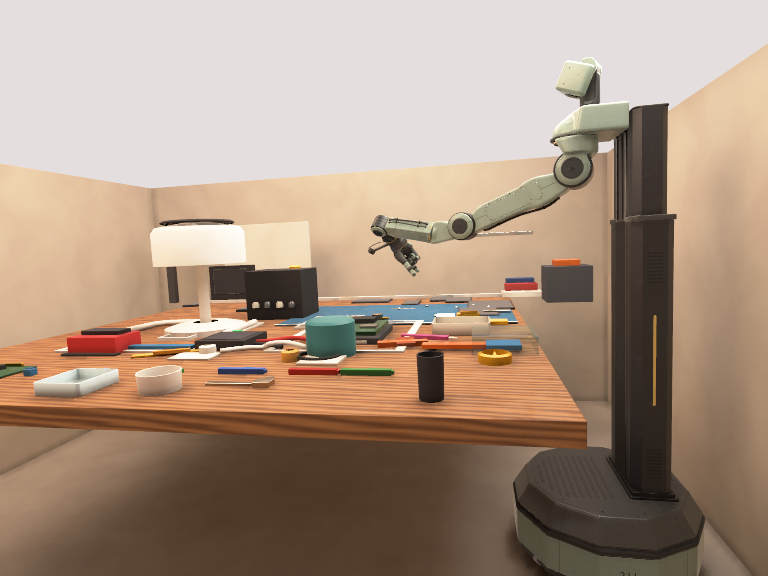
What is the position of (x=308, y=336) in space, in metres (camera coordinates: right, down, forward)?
(-0.222, 0.142, 1.351)

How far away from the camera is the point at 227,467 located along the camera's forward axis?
233.2cm

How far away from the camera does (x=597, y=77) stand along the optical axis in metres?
1.442

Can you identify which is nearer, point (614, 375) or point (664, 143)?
point (664, 143)

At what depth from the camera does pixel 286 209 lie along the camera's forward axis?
3.317 meters

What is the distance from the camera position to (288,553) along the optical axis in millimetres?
1648

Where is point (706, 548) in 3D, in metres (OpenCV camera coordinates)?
(1.104, 0.892, 1.575)

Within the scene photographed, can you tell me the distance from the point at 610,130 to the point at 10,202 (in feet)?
9.427

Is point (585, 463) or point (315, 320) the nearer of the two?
point (315, 320)

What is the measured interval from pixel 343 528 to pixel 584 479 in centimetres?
91.0

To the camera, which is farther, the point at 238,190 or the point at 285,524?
the point at 238,190

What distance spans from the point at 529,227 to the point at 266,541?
7.615 ft

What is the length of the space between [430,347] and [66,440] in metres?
2.550

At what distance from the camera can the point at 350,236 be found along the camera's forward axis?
10.645ft

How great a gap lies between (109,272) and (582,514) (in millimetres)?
3085

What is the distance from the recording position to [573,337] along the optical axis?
3020mm

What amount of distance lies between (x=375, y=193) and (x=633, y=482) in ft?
7.554

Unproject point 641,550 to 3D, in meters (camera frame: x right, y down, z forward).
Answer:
(0.734, 0.749, 1.312)

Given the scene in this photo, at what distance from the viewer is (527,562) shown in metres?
1.547

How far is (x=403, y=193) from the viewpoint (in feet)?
10.312

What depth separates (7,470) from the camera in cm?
239.4

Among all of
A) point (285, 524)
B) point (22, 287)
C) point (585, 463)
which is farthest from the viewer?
point (22, 287)

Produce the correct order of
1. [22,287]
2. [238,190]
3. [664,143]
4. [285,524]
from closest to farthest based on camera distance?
[664,143], [285,524], [22,287], [238,190]
